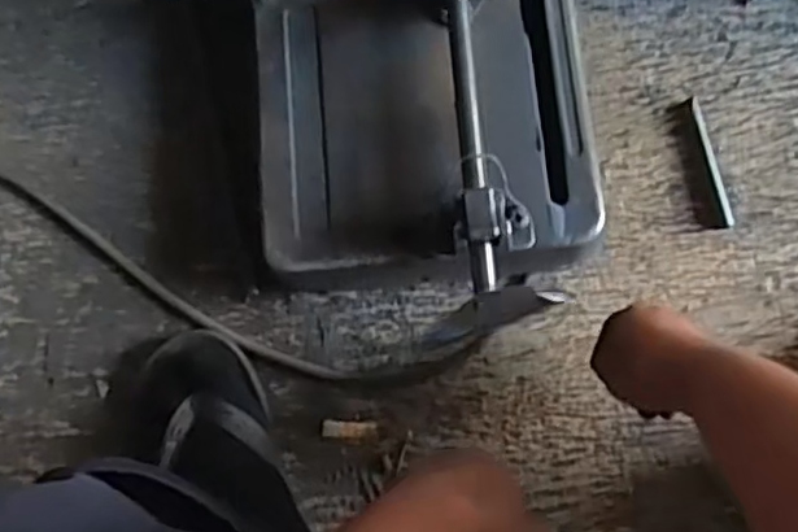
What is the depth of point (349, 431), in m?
0.614
